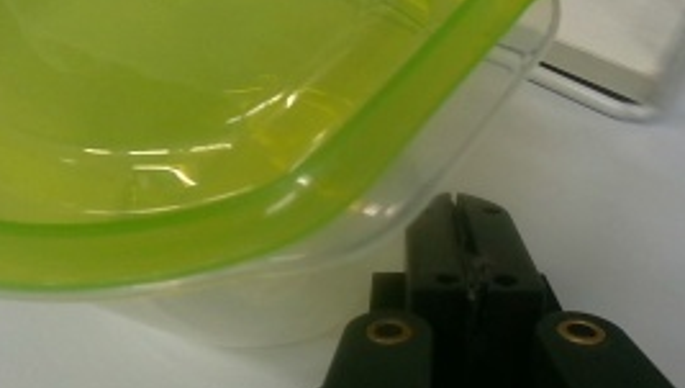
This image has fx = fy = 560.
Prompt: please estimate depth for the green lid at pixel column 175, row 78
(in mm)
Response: around 159 mm

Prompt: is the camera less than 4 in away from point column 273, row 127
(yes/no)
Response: no

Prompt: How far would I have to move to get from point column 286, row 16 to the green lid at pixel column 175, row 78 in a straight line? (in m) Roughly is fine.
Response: around 0.04 m

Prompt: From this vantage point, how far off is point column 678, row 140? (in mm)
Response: around 139 mm

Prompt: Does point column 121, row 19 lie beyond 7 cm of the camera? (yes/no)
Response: yes

